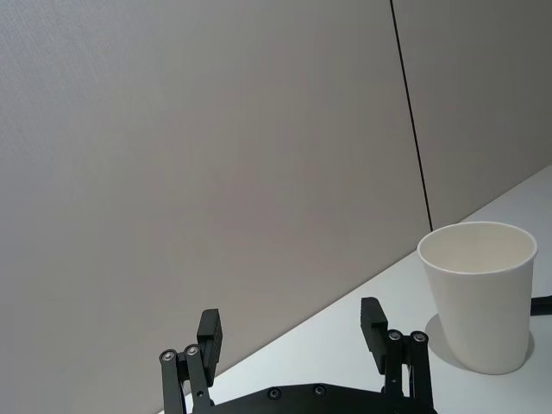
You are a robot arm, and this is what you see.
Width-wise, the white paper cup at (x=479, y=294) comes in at 7.5 cm.
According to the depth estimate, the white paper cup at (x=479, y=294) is 25.1 cm from the camera.
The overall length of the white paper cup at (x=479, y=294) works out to 12.6 cm.
